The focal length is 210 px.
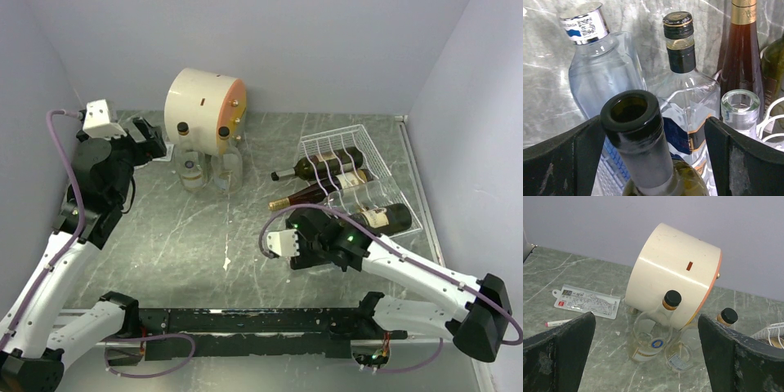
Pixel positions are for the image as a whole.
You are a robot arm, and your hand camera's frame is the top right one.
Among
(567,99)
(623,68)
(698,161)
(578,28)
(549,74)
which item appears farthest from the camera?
(698,161)

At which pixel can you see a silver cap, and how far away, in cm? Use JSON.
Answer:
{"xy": [587, 26], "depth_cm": 15.0}

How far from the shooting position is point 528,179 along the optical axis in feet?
0.216

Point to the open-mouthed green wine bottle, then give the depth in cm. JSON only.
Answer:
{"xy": [640, 146], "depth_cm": 9.8}

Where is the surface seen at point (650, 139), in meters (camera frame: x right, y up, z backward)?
(-0.001, -0.019, -0.098)

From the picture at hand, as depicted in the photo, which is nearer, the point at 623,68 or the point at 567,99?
the point at 623,68

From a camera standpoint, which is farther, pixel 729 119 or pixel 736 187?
pixel 729 119

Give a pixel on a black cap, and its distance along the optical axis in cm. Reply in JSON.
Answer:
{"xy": [681, 59], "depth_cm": 20.5}

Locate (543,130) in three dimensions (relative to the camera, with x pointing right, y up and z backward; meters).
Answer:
(-0.129, -0.038, -0.247)

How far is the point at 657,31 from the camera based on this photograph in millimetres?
240

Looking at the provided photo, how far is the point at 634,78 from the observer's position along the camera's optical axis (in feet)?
0.593

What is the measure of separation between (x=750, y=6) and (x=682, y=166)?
18.8 centimetres

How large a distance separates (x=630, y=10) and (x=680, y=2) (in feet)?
0.199

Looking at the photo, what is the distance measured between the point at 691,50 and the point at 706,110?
0.073 m

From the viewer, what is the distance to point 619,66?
169 millimetres

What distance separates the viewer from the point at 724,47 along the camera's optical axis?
0.987 ft

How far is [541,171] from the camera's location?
0.073 meters

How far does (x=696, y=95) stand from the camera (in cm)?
22.1

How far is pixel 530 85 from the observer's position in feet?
0.701

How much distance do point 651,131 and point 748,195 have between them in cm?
4.6
